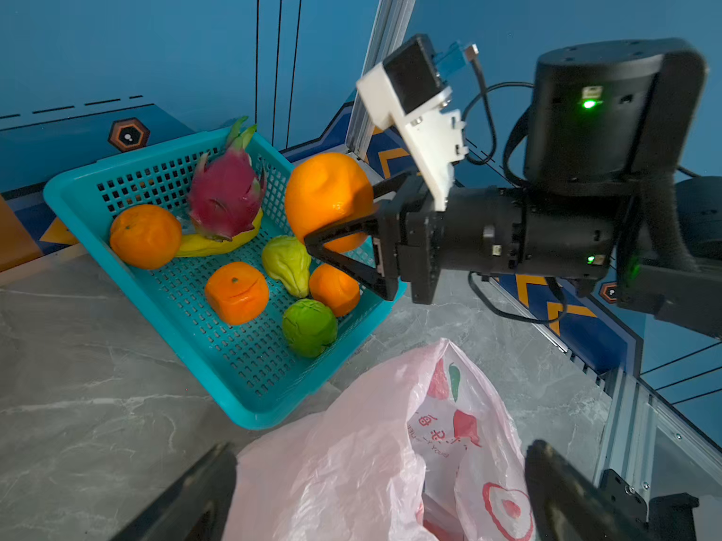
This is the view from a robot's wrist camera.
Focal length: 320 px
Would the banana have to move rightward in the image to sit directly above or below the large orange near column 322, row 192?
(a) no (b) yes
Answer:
(b)
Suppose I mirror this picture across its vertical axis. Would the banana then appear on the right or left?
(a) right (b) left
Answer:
(a)
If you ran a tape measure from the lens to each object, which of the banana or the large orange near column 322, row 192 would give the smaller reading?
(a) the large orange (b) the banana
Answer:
(a)
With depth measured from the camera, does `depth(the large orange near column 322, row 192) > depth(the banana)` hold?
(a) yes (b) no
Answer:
(b)
